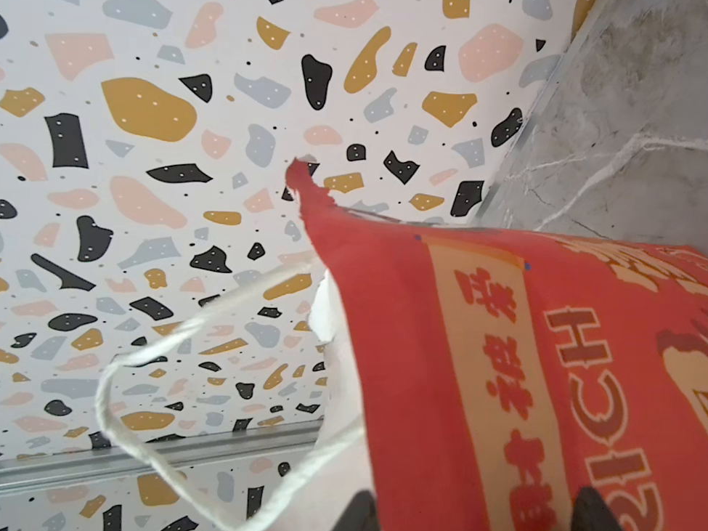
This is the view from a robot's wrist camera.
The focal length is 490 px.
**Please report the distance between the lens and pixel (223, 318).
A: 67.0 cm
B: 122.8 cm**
A

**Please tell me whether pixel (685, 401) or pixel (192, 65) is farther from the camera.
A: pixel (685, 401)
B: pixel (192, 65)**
B

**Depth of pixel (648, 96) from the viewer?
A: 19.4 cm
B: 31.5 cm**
B

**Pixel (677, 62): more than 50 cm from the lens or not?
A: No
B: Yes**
A

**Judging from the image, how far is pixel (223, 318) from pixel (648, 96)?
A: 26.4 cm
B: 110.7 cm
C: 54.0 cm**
C

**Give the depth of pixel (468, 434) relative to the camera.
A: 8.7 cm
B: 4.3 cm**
A

